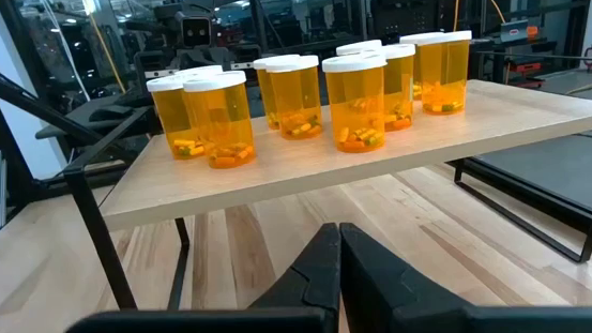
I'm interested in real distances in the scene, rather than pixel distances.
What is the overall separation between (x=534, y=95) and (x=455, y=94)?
0.294 feet

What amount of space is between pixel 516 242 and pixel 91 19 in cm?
398.1

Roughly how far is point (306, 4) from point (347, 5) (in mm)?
417

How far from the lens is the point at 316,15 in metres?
3.541

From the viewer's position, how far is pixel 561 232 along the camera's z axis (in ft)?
1.165

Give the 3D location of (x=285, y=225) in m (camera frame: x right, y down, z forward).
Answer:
(-0.013, 0.076, 0.449)

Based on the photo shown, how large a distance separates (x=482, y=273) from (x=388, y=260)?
0.301 meters

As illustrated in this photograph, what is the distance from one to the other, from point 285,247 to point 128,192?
0.660 ft

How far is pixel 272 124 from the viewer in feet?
1.116

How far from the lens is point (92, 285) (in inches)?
15.76

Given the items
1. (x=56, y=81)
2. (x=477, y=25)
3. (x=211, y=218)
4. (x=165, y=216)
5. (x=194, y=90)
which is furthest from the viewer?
(x=477, y=25)

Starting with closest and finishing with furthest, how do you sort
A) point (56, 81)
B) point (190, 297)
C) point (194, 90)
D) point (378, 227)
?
point (194, 90) → point (190, 297) → point (378, 227) → point (56, 81)

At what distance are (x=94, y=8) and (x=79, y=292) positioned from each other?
374.8cm

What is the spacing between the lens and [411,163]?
24.2 cm

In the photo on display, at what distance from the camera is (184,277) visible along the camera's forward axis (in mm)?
382

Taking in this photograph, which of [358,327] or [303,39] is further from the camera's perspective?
[303,39]

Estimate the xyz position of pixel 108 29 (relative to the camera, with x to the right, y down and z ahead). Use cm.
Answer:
(-179.1, -131.0, 342.2)

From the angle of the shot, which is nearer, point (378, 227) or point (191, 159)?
point (191, 159)

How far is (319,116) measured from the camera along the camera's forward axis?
1.019 feet

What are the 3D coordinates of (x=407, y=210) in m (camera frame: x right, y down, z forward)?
(0.144, 0.057, 0.444)

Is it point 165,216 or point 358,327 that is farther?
point 165,216

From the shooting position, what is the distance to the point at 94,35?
342.3cm

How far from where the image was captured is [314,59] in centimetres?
29.5
